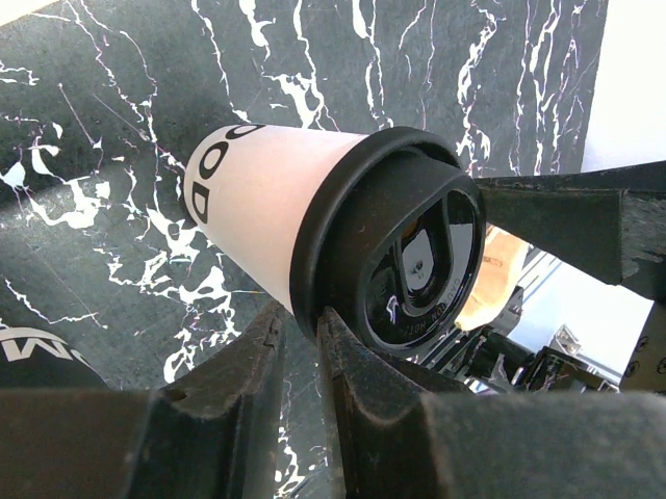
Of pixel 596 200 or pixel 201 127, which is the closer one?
pixel 596 200

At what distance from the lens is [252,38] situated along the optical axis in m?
0.22

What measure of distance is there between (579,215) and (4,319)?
0.744 feet

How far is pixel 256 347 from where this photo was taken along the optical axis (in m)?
0.10

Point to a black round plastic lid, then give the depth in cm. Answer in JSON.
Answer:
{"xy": [415, 261], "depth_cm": 15.4}

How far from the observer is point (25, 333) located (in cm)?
18.3

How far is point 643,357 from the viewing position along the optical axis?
156 mm

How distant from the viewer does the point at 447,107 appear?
0.35 metres

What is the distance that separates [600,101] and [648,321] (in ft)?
1.56

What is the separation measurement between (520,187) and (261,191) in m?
0.09

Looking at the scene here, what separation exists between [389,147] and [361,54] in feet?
0.50

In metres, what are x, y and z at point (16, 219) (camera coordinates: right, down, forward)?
(-0.128, -0.012, 0.173)

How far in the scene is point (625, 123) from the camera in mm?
554

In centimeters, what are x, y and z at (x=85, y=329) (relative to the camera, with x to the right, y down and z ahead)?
(-12.0, 3.9, 21.0)

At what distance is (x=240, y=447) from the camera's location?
63mm

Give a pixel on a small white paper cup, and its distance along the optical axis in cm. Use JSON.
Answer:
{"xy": [259, 208], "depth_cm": 16.2}

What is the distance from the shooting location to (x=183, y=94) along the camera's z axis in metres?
0.20
